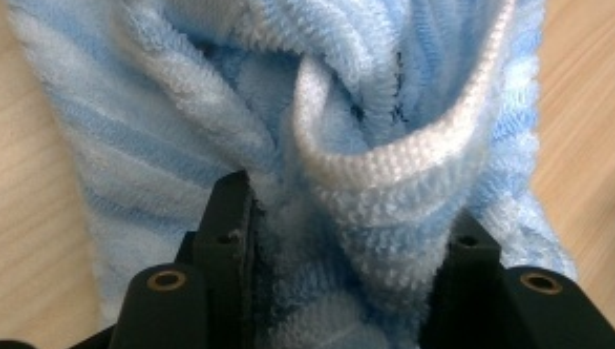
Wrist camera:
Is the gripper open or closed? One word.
Open
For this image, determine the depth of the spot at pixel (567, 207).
About 24.6 cm.
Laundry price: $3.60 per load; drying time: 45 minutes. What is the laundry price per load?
The laundry price is $3.60 per load.
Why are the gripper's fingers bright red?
The gripper's fingers are not red; they are black.
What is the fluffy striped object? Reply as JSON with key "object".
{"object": "towel"}
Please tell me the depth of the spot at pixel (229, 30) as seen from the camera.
About 8.5 cm.
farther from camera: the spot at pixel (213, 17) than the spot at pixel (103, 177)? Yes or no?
No.
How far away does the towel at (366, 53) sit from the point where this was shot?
About 8.3 cm.
